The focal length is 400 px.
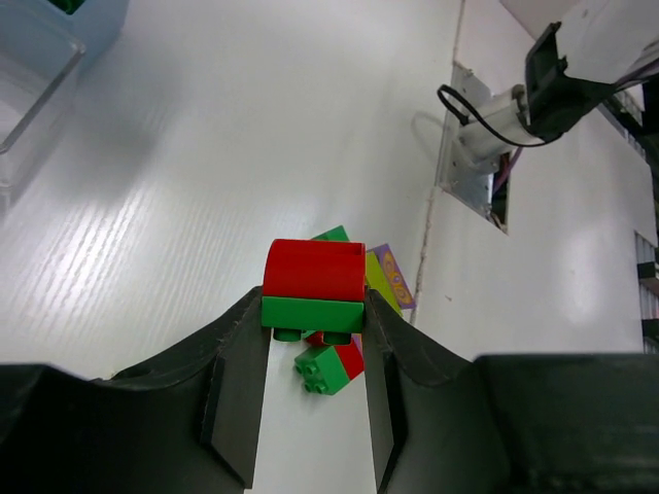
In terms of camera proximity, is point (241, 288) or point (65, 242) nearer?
point (65, 242)

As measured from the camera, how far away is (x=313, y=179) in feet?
1.21

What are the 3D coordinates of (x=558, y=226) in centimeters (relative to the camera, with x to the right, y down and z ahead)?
(33.4, -3.1, 59.4)

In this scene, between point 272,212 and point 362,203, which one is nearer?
point 272,212

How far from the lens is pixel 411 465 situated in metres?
0.06

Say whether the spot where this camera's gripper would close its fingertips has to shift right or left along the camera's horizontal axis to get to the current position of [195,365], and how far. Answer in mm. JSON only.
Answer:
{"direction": "left", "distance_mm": 21}

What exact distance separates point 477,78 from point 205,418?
59.4cm

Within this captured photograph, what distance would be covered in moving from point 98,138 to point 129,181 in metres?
0.04

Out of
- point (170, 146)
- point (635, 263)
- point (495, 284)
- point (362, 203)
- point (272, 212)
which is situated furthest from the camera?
point (635, 263)

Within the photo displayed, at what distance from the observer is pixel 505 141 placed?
45.4cm

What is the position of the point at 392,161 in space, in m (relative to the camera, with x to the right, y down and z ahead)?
(0.063, -0.092, 0.431)

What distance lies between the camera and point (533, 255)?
53.8 cm

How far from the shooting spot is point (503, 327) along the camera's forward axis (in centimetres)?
46.7

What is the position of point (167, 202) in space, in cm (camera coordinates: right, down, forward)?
(-12.0, -3.3, 29.0)

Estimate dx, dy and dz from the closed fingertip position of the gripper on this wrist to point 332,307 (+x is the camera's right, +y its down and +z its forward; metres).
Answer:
(0.006, 0.000, -0.026)

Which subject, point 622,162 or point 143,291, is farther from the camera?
point 622,162

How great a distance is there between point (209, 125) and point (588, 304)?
58.1 cm

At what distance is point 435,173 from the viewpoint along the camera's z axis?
1.528ft

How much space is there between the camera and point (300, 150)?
36.6 centimetres

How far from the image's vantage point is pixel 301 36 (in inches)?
15.65

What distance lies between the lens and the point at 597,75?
1.152 feet

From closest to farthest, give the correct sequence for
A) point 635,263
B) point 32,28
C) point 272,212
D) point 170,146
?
point 32,28 → point 170,146 → point 272,212 → point 635,263

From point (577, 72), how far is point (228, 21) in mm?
312

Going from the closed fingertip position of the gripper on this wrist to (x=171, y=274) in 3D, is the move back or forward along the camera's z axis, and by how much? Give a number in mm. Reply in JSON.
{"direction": "forward", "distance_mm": 132}

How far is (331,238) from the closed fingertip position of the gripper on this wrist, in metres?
0.18

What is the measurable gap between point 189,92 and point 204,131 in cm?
3.3

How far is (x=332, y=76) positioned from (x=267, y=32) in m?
0.07
